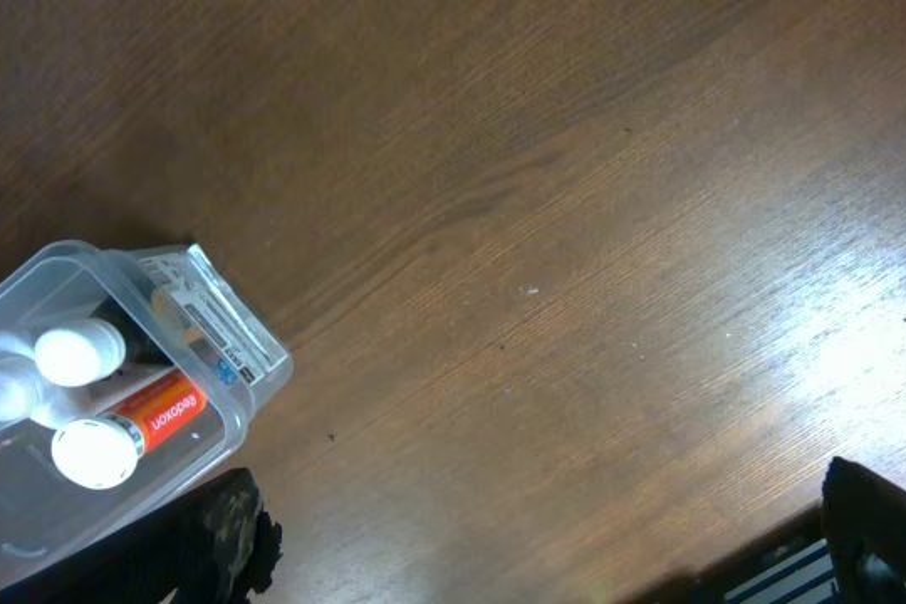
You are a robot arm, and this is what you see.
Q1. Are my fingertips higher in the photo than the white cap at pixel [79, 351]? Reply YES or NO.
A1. NO.

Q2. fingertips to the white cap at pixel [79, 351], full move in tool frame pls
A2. Left 20.7 centimeters / down 5.6 centimeters / forward 14.6 centimeters.

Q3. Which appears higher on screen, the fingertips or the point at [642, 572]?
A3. The fingertips.

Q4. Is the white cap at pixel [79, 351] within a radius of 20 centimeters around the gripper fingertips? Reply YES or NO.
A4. NO.

